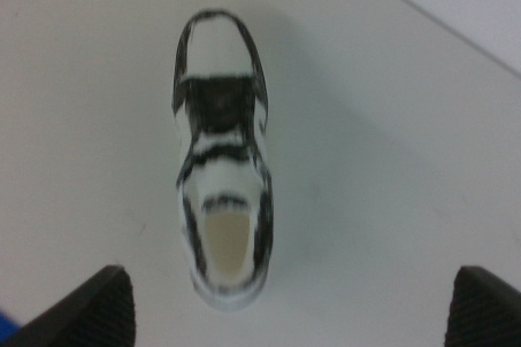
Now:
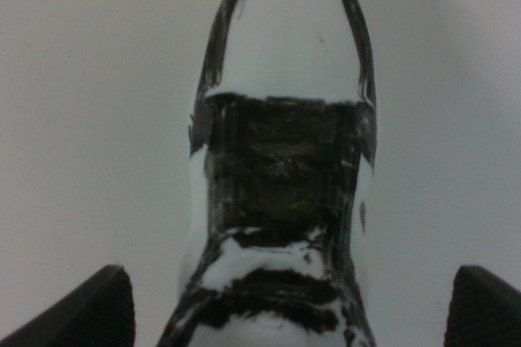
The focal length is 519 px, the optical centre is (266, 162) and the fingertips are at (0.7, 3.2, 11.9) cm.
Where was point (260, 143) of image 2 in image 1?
[209, 97]
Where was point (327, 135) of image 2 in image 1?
[238, 90]
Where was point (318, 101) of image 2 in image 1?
[232, 77]
